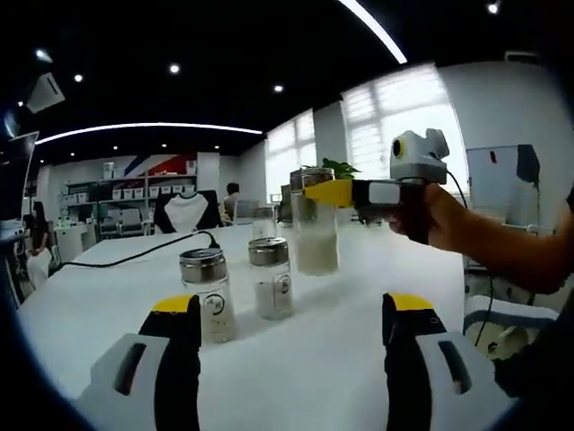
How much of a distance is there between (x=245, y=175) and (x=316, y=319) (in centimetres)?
520.6

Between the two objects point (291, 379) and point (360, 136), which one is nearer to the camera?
point (291, 379)

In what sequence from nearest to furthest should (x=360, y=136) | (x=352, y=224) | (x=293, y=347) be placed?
(x=293, y=347)
(x=352, y=224)
(x=360, y=136)

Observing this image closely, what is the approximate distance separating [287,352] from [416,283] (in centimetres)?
20.8

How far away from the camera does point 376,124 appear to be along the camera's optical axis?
2.044 meters

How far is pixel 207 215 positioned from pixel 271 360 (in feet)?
3.770

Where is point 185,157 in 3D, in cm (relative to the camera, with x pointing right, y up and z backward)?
(-278.9, 151.1, -416.3)

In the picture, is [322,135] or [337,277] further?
[322,135]

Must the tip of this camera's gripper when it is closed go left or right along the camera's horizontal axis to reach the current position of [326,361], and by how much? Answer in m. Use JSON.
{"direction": "right", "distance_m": 0.028}

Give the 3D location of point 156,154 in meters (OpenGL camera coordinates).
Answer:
(-3.563, 1.595, -3.808)

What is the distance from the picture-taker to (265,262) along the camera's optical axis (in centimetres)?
18.8

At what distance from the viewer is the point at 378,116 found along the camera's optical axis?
1.980m

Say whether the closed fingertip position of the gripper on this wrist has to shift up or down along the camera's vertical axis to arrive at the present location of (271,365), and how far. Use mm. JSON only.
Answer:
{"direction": "down", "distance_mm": 66}

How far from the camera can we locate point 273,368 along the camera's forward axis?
4.33 inches

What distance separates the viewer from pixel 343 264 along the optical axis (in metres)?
0.365

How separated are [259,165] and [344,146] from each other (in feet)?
8.788

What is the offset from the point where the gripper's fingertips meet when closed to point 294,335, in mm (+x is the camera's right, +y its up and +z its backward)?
(4, -64, -31)

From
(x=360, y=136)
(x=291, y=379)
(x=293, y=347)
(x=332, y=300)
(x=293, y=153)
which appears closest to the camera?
(x=291, y=379)

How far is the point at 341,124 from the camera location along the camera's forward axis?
2459 millimetres

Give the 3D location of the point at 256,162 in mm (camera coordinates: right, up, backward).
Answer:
(-933, 1396, -4708)

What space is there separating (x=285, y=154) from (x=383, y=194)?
392.4cm

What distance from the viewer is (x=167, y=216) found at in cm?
100.2

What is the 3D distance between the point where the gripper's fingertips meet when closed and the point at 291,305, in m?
0.092

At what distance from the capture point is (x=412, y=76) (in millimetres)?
1469

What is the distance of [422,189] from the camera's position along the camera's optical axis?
6.52 inches

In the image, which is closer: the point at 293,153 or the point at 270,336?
the point at 270,336

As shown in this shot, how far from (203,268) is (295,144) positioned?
3.728 m
